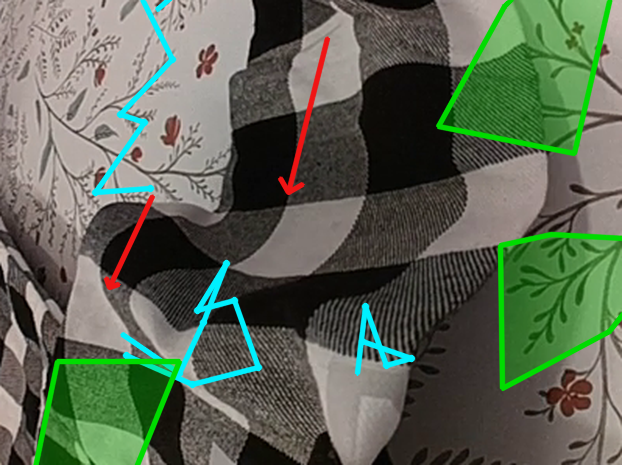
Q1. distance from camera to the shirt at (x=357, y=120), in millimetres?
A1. About 165 mm

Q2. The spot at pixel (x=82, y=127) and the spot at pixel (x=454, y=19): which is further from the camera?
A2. The spot at pixel (x=82, y=127)

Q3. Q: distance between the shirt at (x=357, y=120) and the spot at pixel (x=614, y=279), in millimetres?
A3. About 91 mm

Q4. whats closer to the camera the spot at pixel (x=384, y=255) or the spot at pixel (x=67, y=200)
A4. The spot at pixel (x=384, y=255)

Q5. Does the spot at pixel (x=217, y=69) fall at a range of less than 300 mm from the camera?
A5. Yes

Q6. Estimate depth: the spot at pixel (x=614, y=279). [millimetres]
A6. About 129 mm

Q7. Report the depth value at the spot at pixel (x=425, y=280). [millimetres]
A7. About 120 mm

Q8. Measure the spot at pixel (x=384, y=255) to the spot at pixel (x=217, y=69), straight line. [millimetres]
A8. About 145 mm

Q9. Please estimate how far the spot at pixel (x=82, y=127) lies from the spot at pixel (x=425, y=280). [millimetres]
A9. About 286 mm

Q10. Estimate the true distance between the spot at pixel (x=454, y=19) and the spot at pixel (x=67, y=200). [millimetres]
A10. About 280 mm

